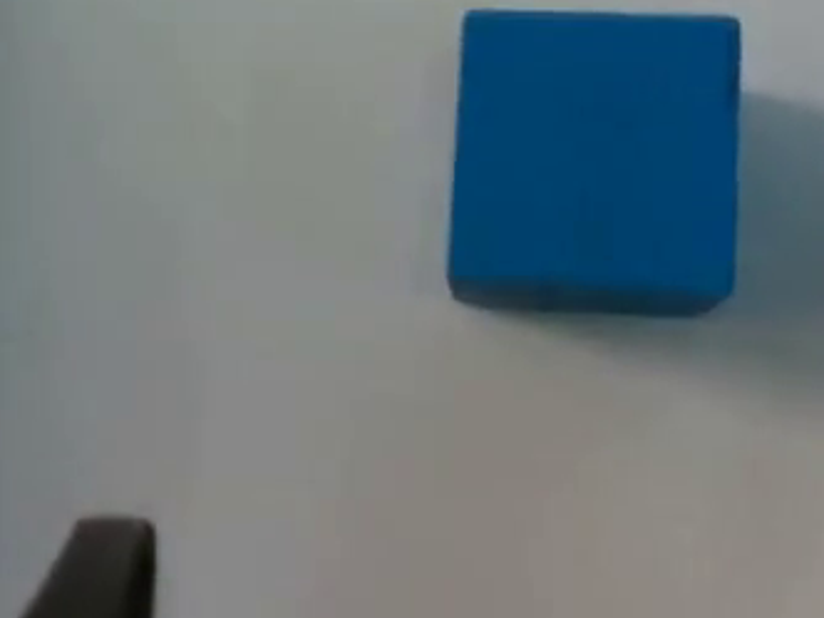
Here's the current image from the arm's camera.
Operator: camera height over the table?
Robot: 31.6 cm
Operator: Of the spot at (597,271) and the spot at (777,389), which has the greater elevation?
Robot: The spot at (597,271)
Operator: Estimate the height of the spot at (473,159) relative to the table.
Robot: 5.0 cm
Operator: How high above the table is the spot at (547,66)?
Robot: 5.0 cm
